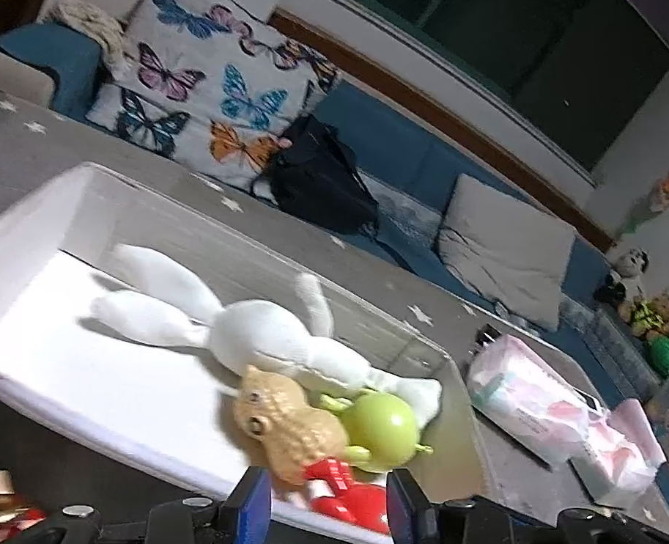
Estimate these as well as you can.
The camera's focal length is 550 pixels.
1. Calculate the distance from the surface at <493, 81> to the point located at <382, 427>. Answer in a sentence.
They're about 109.7 inches apart.
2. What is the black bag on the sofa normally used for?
Carrying personal belongings
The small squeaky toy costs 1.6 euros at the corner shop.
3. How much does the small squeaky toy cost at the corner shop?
It costs 1.6 euros.
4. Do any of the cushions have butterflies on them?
Yes, there are colourful butterflies on the cushions at the left end of the sofa.
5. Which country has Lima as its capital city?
Lima is the capital of Peru.
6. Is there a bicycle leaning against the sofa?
No, there isn't
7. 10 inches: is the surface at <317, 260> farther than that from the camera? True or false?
True
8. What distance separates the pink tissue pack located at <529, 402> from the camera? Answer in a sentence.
It's about 18.7 inches away.
